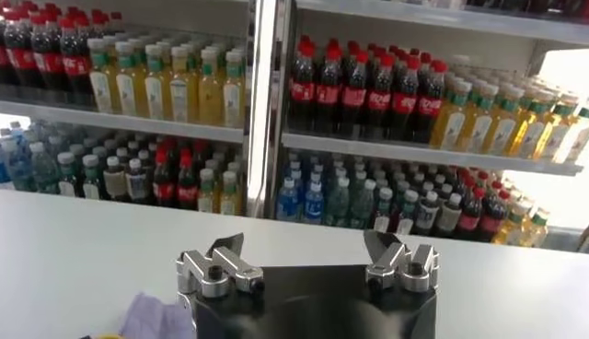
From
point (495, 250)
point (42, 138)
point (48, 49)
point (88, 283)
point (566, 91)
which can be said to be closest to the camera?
point (88, 283)

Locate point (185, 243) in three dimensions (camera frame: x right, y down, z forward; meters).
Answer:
(-0.114, 0.071, 0.309)

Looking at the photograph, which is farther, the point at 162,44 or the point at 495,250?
the point at 162,44

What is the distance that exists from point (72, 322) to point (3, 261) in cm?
10.4

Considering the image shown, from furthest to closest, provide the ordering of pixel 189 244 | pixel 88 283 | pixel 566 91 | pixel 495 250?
pixel 566 91, pixel 495 250, pixel 189 244, pixel 88 283

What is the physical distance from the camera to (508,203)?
3.026 ft

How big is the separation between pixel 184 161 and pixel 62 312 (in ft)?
2.34

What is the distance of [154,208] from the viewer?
352 millimetres

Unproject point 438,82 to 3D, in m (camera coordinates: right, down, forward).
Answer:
(0.370, -0.239, 0.800)

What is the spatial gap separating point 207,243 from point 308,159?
797mm

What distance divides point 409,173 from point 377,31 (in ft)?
1.68

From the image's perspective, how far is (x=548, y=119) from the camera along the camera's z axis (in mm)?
836

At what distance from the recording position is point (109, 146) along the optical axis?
40.11 inches

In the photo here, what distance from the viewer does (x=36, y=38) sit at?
0.78m

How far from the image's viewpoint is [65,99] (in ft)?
2.79

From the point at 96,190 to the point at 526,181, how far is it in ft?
4.79

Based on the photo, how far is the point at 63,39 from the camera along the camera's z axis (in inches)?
30.64

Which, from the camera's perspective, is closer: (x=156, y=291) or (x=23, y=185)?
(x=156, y=291)

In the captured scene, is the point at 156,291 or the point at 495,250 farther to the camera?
the point at 495,250

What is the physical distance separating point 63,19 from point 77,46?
72 millimetres

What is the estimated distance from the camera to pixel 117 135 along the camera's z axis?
3.605 feet

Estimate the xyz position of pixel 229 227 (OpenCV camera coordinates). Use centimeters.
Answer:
(-7.6, 6.0, 33.9)

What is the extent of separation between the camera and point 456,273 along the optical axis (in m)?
0.32
